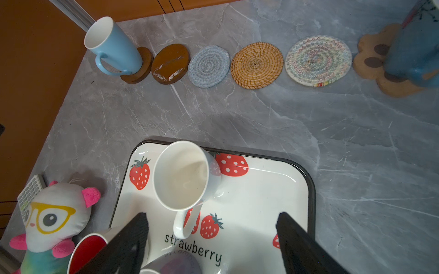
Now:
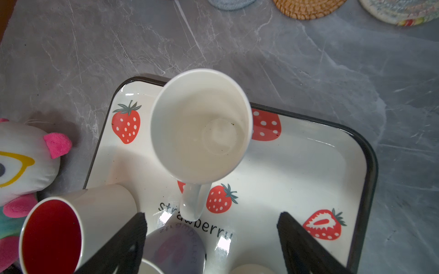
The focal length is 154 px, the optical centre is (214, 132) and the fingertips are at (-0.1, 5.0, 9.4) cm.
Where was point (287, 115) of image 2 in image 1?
[250, 156]
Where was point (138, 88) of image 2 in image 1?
[147, 148]
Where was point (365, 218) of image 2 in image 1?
[313, 228]
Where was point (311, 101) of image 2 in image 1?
[267, 143]
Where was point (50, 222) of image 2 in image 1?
[87, 255]
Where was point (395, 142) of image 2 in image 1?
[329, 166]
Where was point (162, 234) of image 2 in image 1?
[166, 258]
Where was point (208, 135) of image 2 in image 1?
[198, 176]
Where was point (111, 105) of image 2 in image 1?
[129, 162]
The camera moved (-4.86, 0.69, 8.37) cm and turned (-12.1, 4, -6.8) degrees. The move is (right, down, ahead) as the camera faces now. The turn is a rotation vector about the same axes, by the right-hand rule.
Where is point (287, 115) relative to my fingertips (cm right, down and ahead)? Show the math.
Same point in image 1: (250, 156)
Lens distortion: small
With the camera's turn undone = (250, 156) rotated by (12.1, -4, 6.8) degrees = (237, 127)
Shift in x = 237 - 287 = -50 px
Pixels from centre = 237 - 214 = 23 px
Depth = (focal length * move right - pixels from centre * move ahead) / shift = (154 * (-4.86) - 23 * 8.37) / (-50) = (-748.44 - 192.51) / (-50) = -940.95 / (-50) = 18.8 cm
Right of the camera = (x - centre x) * depth / focal length = (287 - 214) * 18.8 / 154 = 8.9 cm
Down from the camera = (y - centre y) * depth / focal length = (115 - 132) * 18.8 / 154 = -2.1 cm
From the fingertips = (right, down, depth) - fingertips = (8.9, -2.1, 18.8) - (-0.1, 5.0, 9.4) = (9.0, -7.1, 9.4) cm
If I closed now, would that point be between the fingertips? no
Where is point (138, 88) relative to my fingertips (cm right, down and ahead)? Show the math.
Same point in image 1: (147, 148)
Lens distortion: small, but non-square pixels can throw off triangulation
Depth: about 24.4 cm
Right of the camera: about -12.0 cm
Down from the camera: about -6.5 cm
From the fingertips = (right, down, depth) - fingertips = (-12.0, -6.5, 24.4) - (-0.1, 5.0, 9.4) = (-11.9, -11.5, 15.0) cm
If I closed now, would that point be between the fingertips? no
